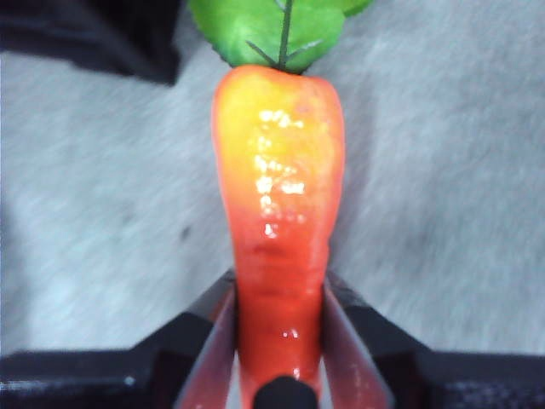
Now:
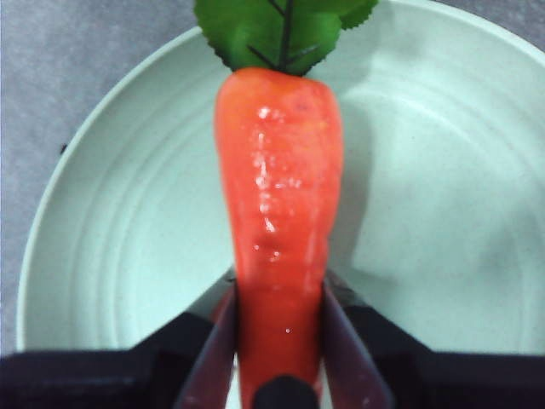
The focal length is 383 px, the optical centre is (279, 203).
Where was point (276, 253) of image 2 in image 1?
moved
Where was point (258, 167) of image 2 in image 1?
moved
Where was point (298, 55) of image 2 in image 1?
moved
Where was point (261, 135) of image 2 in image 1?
moved
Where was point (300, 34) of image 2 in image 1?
moved
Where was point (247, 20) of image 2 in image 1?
moved
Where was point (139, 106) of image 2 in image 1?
out of view
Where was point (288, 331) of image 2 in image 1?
moved
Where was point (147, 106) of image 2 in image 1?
out of view
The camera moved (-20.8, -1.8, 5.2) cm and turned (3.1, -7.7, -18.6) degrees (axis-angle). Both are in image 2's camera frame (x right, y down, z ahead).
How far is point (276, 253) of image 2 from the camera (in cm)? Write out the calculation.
Same point in image 1: it moved, so can't triangulate
Depth ≈ 10.6 cm
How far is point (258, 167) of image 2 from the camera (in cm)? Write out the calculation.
Same point in image 1: it moved, so can't triangulate
Depth ≈ 10.5 cm
